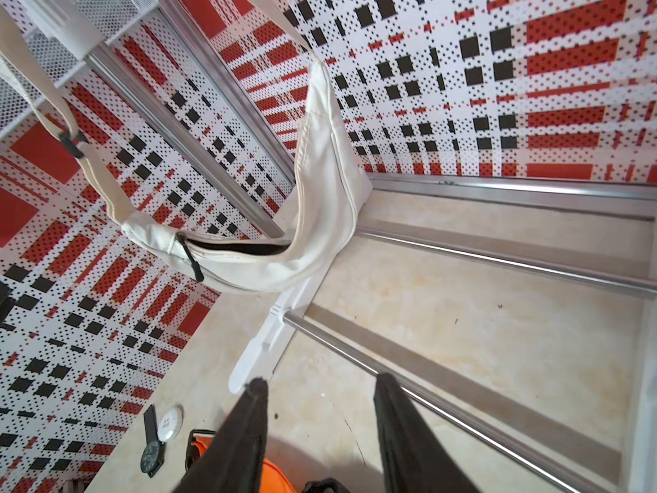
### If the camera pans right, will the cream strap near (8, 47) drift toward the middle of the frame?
No

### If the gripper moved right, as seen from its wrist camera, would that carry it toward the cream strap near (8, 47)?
No

